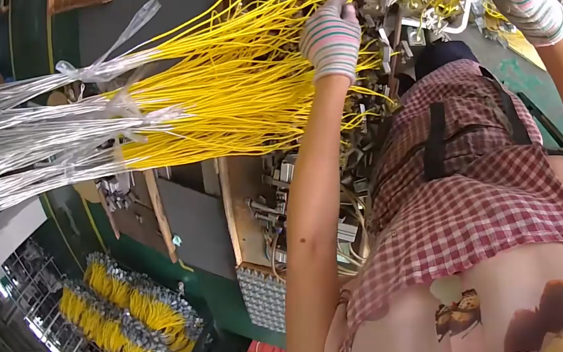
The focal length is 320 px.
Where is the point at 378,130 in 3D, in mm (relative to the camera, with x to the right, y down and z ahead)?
(199, -95, 627)

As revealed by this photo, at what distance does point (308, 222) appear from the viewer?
1.220ft

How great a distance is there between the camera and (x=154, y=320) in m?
2.856

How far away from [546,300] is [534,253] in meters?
0.037

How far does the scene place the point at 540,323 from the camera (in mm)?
127

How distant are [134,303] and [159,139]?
3.362m

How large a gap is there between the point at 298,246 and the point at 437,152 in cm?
22.5

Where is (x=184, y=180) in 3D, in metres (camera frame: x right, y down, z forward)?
(-0.321, 0.019, 1.003)

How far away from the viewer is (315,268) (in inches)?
13.66

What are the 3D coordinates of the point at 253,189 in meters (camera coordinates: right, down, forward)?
(-0.076, 0.036, 0.842)

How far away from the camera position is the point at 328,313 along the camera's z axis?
0.989 feet

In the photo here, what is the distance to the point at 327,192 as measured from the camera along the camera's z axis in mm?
389

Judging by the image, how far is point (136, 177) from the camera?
1121 mm

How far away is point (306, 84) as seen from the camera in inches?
17.77

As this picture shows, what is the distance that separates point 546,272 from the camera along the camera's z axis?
0.471ft
